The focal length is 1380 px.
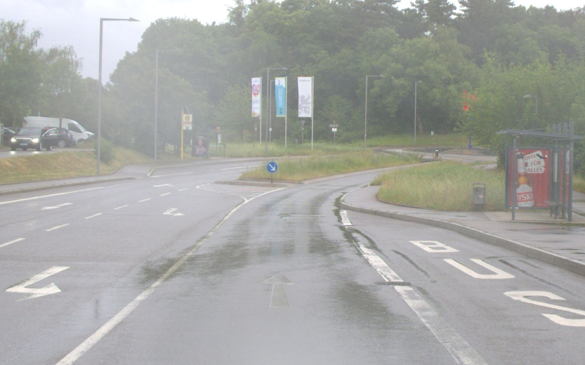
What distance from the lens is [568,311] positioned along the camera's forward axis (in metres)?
13.6

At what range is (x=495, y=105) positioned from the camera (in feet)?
260

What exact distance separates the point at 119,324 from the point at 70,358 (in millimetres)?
1863

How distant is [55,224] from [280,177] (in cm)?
4422

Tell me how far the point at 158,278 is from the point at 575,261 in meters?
6.62

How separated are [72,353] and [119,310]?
2720mm

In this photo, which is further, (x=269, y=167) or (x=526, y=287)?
(x=269, y=167)

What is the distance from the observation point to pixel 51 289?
15.1 m

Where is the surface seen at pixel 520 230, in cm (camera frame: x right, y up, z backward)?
(433, -92, -2624)

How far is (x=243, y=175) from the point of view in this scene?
2761 inches

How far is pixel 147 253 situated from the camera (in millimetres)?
20589

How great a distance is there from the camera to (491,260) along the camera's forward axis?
66.0ft

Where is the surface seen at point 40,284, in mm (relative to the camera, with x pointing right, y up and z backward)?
(-2822, -1142, -15579)

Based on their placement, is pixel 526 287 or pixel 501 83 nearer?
pixel 526 287

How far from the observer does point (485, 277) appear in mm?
17286

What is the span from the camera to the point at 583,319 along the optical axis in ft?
42.3

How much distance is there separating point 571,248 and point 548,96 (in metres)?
58.3

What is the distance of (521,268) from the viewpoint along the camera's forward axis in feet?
60.7

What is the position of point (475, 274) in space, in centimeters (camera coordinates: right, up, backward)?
(240, -119, -1802)

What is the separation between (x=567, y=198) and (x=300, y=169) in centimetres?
4043

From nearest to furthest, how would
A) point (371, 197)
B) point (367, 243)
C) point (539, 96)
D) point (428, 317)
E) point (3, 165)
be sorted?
point (428, 317)
point (367, 243)
point (371, 197)
point (3, 165)
point (539, 96)

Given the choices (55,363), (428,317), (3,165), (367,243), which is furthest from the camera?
(3,165)

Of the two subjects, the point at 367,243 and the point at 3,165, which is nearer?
the point at 367,243
